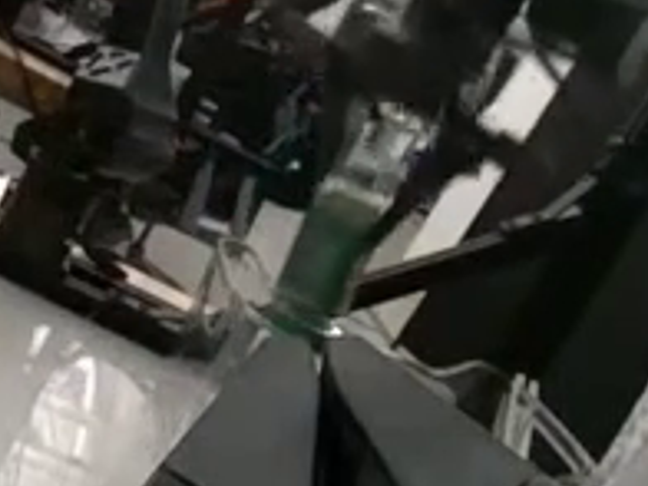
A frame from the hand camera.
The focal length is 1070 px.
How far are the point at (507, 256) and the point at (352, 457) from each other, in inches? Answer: approx. 28.2 in
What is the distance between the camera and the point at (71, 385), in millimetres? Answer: approx. 653 mm
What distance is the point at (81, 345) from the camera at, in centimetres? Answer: approx. 72.1 cm
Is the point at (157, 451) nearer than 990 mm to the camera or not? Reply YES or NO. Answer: YES
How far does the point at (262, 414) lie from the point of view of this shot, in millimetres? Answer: approx. 84 mm
